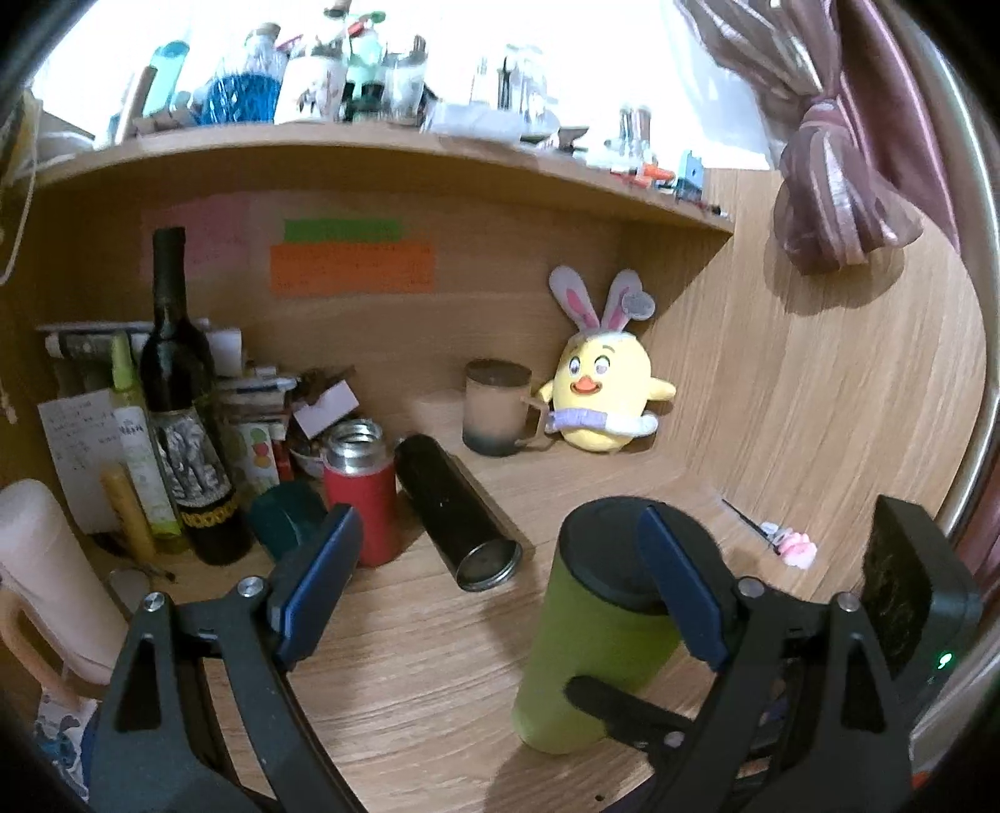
Question: If an editor dragged the two together until they overlapped, respecting occlusion by depth, which of the yellow plush chick seen at (600, 394) or the black flask seen at (457, 520) would get covered?
A. the yellow plush chick
B. the black flask
Answer: A

Question: If the wine bottle seen at (182, 400) were pushed sideways toward the image's nearest edge, would it go left or right?
A. right
B. left
Answer: B

Question: Suppose someone exchanges the positions of the yellow plush chick seen at (600, 394) and the wine bottle seen at (182, 400); where would the yellow plush chick seen at (600, 394) sit relative to the wine bottle seen at (182, 400) in the photo, left or right?
A. right
B. left
Answer: B

Question: If the red flask seen at (360, 494) and the tall green cup seen at (594, 651) swapped places, would the red flask seen at (360, 494) look bigger to the camera afterward?
A. no
B. yes
Answer: B

Question: Would a camera move just long enough to touch the wine bottle seen at (182, 400) be too short to touch the black flask seen at (457, 520)?
A. yes
B. no
Answer: A

Question: If this image were rotated a full 360 degrees, on which side of the yellow plush chick seen at (600, 394) would the red flask seen at (360, 494) be, right or left?
A. right
B. left
Answer: B

